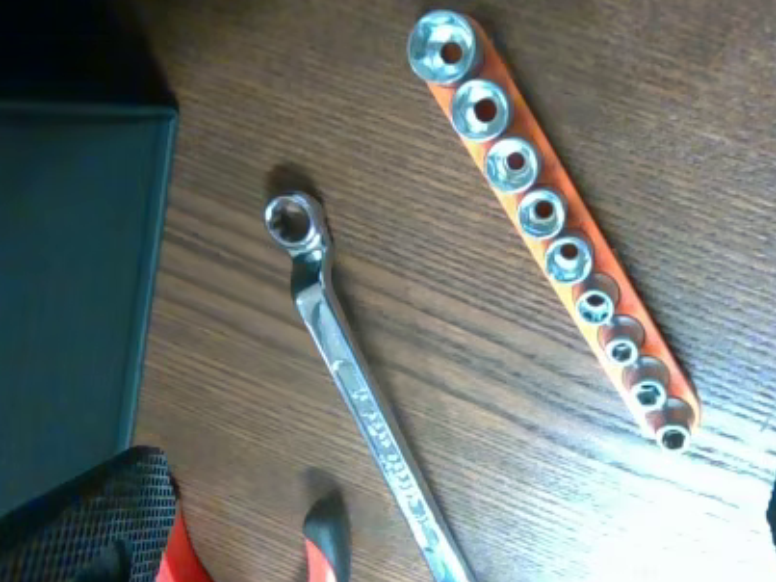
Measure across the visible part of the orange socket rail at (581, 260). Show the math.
Real size ~ 12.0 cm
Endpoints: (426, 14), (690, 433)
Size in the image = sqrt((690 - 426)**2 + (433 - 14)**2) = 495 px
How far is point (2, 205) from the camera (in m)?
0.13
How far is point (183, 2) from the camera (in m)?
0.17
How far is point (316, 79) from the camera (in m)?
0.17
